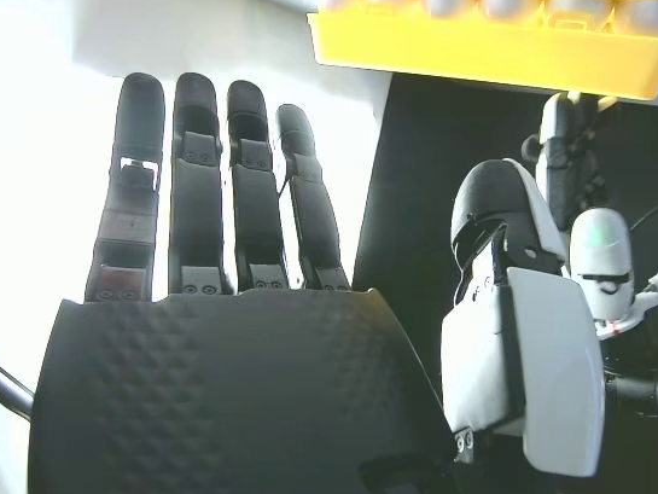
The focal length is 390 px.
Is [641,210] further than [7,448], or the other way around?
[641,210]

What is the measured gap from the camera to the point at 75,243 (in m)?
0.401

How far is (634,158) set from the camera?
24.61 inches

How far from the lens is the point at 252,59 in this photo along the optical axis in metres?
0.488

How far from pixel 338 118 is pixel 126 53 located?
0.935 feet

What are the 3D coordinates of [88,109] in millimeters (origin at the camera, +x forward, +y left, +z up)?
(385, 242, 139)

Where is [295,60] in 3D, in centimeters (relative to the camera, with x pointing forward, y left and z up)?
(52.3, 4.6, 25.3)

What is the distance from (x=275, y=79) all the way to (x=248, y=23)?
0.235 ft

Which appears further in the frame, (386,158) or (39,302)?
(386,158)

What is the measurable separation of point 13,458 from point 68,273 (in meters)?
0.215

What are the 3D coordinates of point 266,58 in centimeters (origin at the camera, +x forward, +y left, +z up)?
(49.8, 8.1, 24.4)

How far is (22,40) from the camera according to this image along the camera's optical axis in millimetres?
339

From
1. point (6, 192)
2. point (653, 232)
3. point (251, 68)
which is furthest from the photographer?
point (653, 232)

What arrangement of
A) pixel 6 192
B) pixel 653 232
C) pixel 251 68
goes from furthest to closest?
pixel 653 232
pixel 251 68
pixel 6 192

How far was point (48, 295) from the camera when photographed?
1.299ft

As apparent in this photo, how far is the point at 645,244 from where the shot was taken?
2.074 feet

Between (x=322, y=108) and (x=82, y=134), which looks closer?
(x=82, y=134)

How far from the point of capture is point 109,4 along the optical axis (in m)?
0.375

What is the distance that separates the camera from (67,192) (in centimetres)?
38.8

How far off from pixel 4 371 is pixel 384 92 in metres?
0.609

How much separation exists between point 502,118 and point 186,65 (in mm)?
526

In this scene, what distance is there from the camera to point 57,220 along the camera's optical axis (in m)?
0.388

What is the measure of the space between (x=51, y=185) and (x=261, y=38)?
30.0cm
